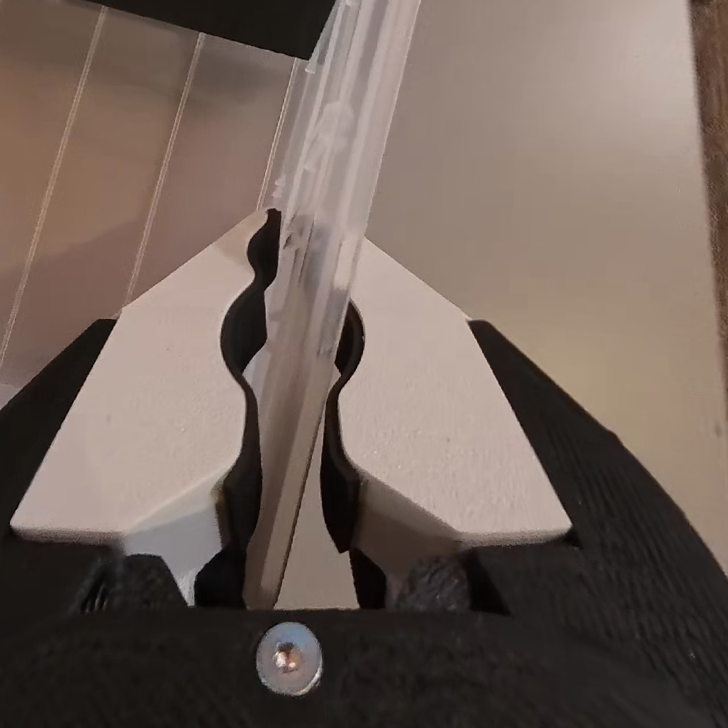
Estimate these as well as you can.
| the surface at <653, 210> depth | 22.1 centimetres |
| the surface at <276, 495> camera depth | 11.3 centimetres |
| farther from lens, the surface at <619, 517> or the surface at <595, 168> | the surface at <595, 168> |
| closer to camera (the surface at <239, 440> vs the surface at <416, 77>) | the surface at <239, 440> |
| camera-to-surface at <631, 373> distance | 22.5 centimetres |
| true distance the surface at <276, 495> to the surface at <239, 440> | 3.9 centimetres |
